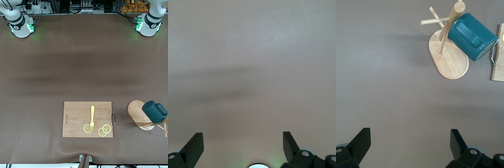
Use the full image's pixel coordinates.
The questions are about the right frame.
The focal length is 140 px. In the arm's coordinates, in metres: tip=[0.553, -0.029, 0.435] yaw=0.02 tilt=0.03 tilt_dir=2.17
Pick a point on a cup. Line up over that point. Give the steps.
Cup: pixel (472, 36)
Where the gripper would land: (418, 92)
Offset right in the image ~ 0.132 m
Offset up in the image ~ 0.160 m
Image right, in the arm's axes = (cos(yaw), sin(yaw)) = (cos(0.02), sin(0.02)) = (1.000, 0.020)
Image up, in the arm's axes = (-sin(yaw), cos(yaw)) = (-0.020, 1.000)
Move = offset right * image right + offset up * image up = 0.132 * (1.000, 0.020) + 0.160 * (-0.020, 1.000) = (0.129, 0.163) m
New position = tip + move = (0.553, -0.029) + (0.129, 0.163) = (0.682, 0.134) m
Length of the move = sqrt(0.129**2 + 0.163**2) = 0.208 m
Lined up already (within 0.02 m)? 0.208 >= 0.02, so no
